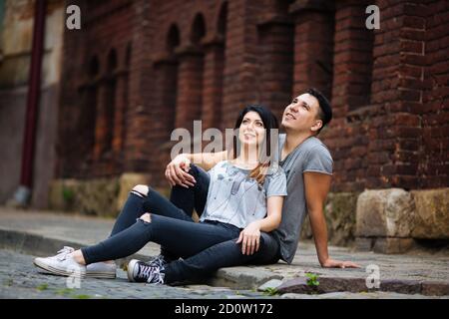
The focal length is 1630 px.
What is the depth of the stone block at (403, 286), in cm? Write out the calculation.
Edge pixels: (380, 285), (422, 287)
Physical span ≈ 23.1 cm
Apparent span = √((422 − 380)² + (287 − 285)²) = 42 px
Distance from the camera = focal length × physical span ÷ apparent span = 1630 × 23.1 ÷ 42 = 896.5 cm
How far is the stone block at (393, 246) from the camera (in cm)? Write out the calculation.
Edge pixels: (373, 245), (413, 245)
Physical span ≈ 34.8 cm
Apparent span = 413 − 373 = 40 px
Distance from the camera = focal length × physical span ÷ apparent span = 1630 × 34.8 ÷ 40 = 1418.1 cm
